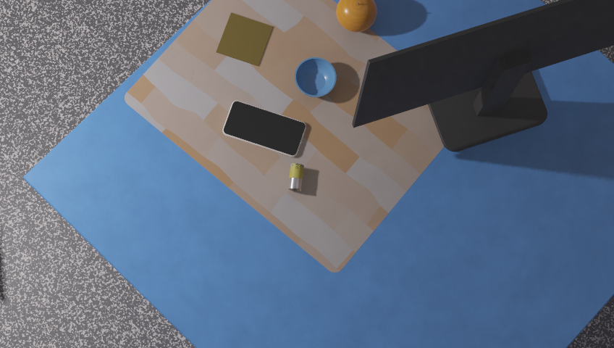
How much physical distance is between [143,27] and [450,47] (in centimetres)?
136.4

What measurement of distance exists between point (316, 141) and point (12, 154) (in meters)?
1.03

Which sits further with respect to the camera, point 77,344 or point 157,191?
point 77,344

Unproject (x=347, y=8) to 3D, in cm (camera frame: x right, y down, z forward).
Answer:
(7.9, -32.4, 233.2)

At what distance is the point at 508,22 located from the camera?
1917 mm

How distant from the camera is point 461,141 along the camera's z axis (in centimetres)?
233.5

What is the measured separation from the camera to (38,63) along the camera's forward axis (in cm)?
309.0

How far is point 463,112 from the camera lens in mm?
2350

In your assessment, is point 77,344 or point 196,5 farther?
point 196,5

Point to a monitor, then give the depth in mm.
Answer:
(487, 67), 2138 mm

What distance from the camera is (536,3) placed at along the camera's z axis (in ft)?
7.95

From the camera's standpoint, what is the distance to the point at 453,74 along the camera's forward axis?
2.10 metres

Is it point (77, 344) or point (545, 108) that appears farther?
point (77, 344)

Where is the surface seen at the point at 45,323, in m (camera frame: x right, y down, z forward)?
(-0.643, 0.367, 2.924)

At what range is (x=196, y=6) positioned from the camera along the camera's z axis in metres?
3.14

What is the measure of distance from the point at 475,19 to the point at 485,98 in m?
0.23

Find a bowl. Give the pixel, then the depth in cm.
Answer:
(315,77), 236.4 cm

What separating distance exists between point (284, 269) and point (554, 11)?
711 mm

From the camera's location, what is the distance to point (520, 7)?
2.42 meters
